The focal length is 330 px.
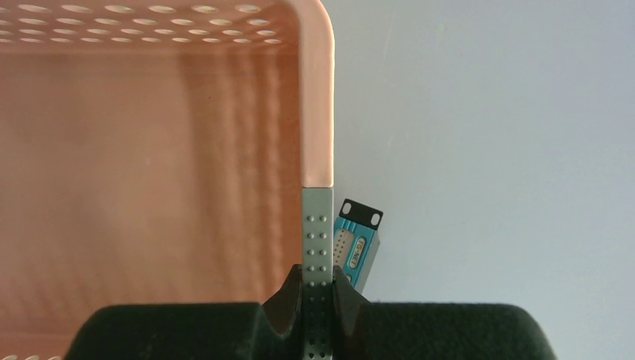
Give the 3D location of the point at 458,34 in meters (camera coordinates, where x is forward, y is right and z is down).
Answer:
(0.420, 0.176, -0.194)

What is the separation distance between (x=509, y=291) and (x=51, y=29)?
46.3 centimetres

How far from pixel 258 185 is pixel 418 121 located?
30.8 centimetres

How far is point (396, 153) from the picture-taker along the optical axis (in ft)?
1.431

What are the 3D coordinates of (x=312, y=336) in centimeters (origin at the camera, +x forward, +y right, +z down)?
(10.9, -0.4, 5.1)

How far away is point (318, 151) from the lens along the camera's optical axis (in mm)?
103

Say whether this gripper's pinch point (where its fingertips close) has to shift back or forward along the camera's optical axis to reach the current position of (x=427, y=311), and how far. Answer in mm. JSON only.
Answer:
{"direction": "back", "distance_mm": 113}

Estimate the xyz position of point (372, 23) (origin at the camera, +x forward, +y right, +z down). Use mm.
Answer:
(448, 68, -222)

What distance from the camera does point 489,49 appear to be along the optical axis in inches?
16.10

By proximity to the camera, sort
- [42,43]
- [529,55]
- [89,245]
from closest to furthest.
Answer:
[42,43], [89,245], [529,55]

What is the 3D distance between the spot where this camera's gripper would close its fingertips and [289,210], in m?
0.062

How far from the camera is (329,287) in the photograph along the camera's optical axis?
10.9 centimetres

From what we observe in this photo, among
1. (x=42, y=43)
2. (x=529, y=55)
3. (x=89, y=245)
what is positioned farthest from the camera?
(x=529, y=55)

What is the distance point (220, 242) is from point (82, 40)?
129 millimetres

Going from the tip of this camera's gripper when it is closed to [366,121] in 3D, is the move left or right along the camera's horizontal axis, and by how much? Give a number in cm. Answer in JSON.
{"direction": "right", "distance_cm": 6.3}

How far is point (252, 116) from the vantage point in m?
0.186

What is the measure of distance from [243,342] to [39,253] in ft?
0.739

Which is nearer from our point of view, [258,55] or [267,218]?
[258,55]

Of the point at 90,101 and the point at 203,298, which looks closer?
the point at 90,101

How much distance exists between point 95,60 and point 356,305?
18.7cm

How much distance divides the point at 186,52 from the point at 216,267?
0.126 m

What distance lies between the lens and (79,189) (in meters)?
0.186

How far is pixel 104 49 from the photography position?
172 millimetres

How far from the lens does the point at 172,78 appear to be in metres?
0.178

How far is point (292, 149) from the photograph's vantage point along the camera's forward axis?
19.4 cm

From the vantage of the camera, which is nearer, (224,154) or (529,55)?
(224,154)

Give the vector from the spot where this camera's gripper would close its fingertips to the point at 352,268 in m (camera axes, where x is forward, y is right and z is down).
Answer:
(0.176, 0.031, 0.047)
